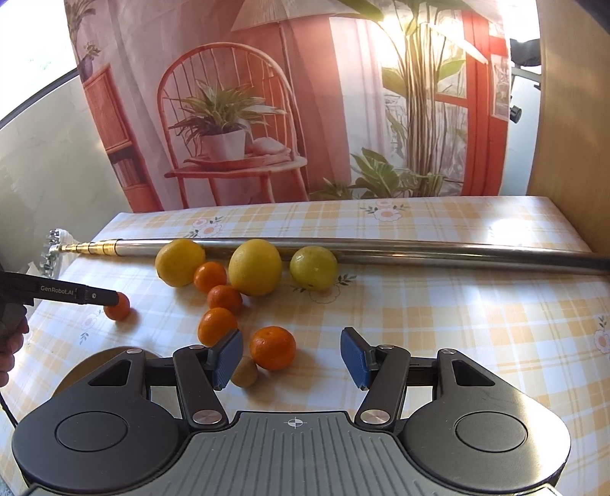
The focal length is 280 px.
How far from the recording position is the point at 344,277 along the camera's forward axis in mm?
301

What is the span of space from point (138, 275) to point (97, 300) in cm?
13.4

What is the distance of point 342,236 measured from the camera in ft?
1.17

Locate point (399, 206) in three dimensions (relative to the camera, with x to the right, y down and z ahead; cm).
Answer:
(15.7, -8.9, 39.5)

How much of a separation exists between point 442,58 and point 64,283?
2.313ft

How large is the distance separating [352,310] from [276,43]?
58.0 cm

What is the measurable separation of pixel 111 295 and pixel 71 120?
113.4 cm

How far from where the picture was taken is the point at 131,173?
85.0 cm

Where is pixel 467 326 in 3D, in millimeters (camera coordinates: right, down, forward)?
(159, 55, 221)

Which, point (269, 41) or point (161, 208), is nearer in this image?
point (269, 41)

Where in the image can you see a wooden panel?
[572, 114]

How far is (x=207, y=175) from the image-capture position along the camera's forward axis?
31.25 inches

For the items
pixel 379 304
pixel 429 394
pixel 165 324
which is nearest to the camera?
pixel 429 394

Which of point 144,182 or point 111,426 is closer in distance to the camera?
point 111,426

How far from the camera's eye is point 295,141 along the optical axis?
25.81 inches

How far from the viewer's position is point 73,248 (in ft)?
1.54

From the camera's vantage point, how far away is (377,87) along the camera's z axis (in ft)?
1.65

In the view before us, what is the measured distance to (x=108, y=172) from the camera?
103.6cm

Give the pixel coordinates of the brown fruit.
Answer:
(244, 372)
